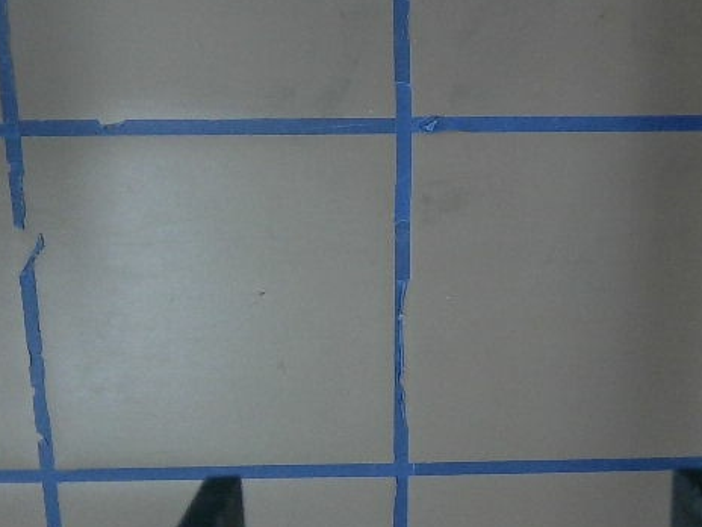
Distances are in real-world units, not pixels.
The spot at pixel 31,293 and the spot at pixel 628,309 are 39.7 centimetres apart.
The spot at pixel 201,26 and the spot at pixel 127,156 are 9.4 centimetres apart.
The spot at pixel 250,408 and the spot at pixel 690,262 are 31.4 centimetres apart.
